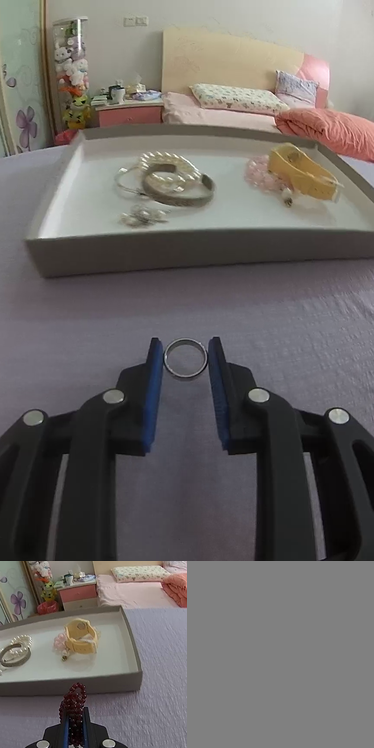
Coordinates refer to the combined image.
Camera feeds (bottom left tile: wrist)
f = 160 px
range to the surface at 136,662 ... 22 cm.
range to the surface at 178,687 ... 19 cm.
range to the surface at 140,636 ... 30 cm.
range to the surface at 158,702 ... 18 cm.
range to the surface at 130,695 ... 20 cm.
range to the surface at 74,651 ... 26 cm.
